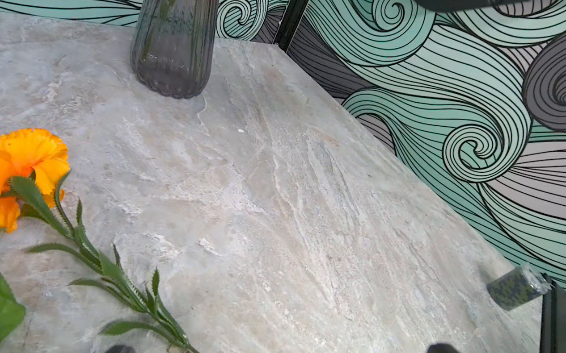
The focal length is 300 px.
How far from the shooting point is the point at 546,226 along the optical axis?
551 mm

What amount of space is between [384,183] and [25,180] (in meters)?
0.48

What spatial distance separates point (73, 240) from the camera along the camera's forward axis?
0.22 m

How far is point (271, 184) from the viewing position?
0.39 meters

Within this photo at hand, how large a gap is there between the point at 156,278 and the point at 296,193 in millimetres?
220

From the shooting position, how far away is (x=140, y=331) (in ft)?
0.69

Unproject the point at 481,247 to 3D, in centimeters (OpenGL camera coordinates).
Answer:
(34.6, -11.6, -52.5)

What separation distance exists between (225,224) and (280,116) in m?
0.27

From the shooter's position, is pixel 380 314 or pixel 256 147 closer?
pixel 380 314

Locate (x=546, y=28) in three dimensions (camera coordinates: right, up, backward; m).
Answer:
(0.431, 0.227, -0.506)

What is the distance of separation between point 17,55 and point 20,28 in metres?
0.06

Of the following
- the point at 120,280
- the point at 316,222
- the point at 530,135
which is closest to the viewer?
the point at 120,280

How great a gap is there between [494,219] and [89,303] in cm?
68.4

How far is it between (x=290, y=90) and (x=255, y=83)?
0.269 feet

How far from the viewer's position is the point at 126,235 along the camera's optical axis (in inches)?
10.09

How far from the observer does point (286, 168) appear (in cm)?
43.0

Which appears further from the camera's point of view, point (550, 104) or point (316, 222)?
point (550, 104)

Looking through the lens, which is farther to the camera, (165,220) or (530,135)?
(530,135)

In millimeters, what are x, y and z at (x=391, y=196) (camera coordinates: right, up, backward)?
(182, -32, -508)

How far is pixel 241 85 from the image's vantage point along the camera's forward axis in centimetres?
54.6

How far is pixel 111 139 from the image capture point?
1.064 feet

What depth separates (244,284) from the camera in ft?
0.90

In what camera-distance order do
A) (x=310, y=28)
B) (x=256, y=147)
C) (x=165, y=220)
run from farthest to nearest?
1. (x=310, y=28)
2. (x=256, y=147)
3. (x=165, y=220)
